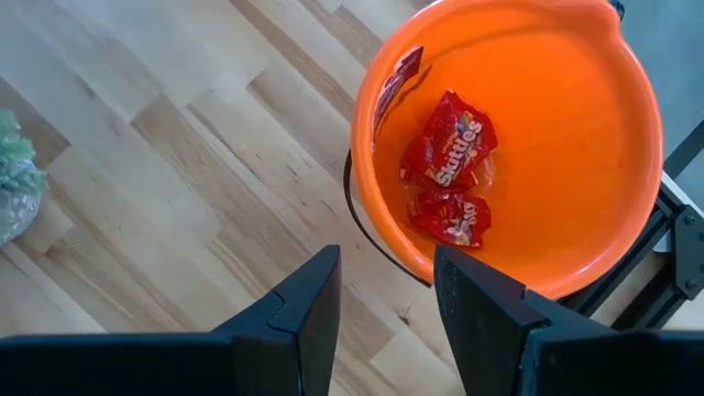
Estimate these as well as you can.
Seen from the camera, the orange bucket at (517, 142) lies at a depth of 29cm.
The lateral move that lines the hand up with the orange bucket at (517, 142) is 12cm to the right.
